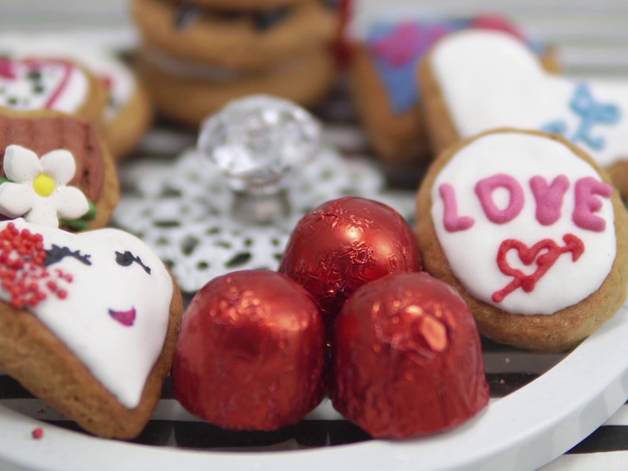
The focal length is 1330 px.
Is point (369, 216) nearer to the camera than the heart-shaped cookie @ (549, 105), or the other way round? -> point (369, 216)
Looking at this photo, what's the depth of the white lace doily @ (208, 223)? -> roughly 0.306 m
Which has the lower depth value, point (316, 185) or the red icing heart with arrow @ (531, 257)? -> the red icing heart with arrow @ (531, 257)
